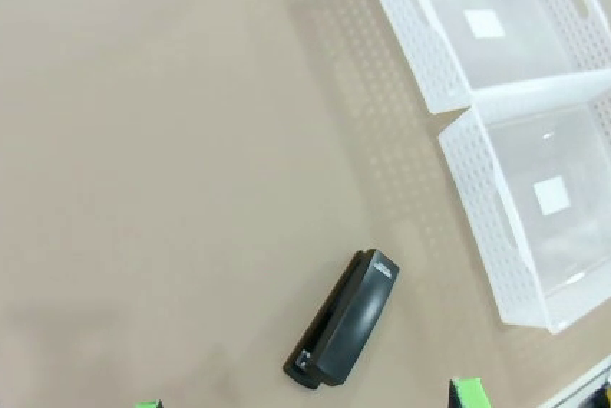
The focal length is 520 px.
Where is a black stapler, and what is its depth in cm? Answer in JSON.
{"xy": [323, 358], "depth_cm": 36.5}
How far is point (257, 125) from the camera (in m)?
0.430
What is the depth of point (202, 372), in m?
0.391
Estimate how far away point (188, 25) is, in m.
0.428
